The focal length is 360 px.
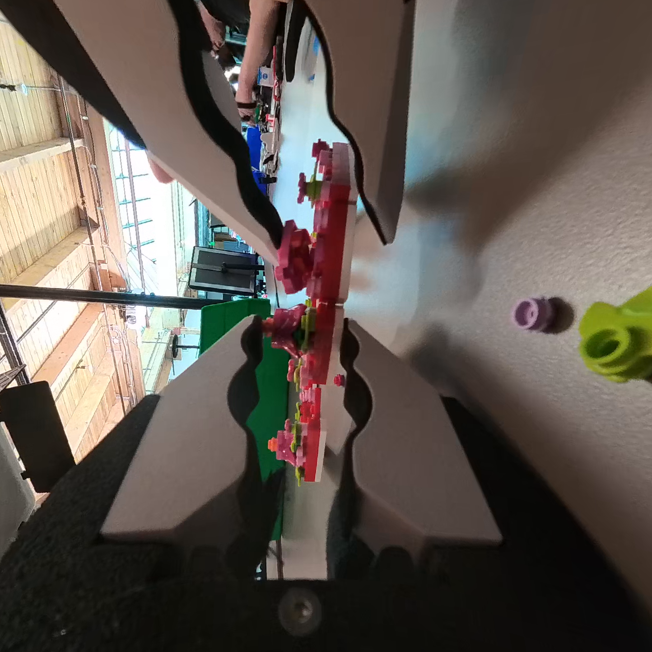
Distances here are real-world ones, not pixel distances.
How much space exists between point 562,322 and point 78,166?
6.349 metres

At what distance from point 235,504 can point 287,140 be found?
0.986m

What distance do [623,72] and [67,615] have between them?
12.3 cm

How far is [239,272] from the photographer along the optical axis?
1800mm

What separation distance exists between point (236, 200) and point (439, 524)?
0.104m

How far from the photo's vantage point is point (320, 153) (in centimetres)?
14.1

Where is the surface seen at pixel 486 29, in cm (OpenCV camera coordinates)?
(4.2, -7.8, 11.0)

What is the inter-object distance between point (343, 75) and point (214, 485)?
0.100 meters

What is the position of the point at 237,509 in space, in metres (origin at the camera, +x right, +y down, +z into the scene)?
(-0.018, 0.036, 0.066)

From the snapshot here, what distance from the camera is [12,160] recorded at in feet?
11.715

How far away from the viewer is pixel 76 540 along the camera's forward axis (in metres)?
0.055

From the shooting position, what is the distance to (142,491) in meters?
0.064

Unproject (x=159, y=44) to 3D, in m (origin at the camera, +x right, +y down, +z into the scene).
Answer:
(-0.041, -0.067, 0.091)

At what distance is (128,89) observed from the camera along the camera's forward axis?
0.097m

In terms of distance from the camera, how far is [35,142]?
448.2 cm

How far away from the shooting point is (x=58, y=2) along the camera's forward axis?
0.085 metres

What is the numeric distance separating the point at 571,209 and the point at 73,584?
108mm

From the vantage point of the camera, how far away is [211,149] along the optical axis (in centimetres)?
10.7
